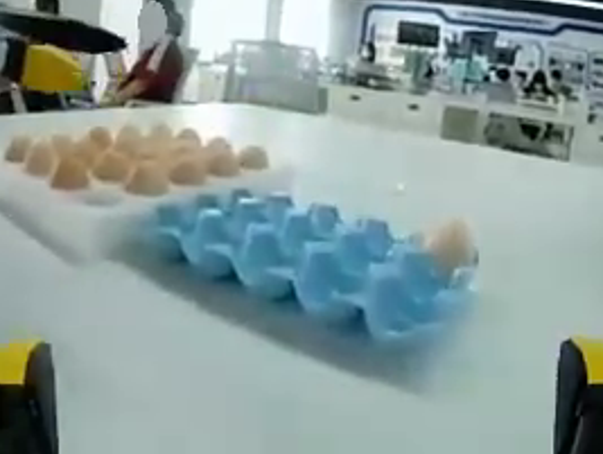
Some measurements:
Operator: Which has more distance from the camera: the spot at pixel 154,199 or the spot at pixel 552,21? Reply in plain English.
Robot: The spot at pixel 552,21 is further.
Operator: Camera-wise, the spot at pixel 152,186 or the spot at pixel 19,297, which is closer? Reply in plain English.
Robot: It looks like the spot at pixel 19,297 is nearer.
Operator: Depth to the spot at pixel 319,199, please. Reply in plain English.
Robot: The depth is 572 mm.
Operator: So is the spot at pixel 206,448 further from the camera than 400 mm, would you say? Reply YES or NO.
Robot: NO
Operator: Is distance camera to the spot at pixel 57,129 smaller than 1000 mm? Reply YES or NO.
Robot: YES
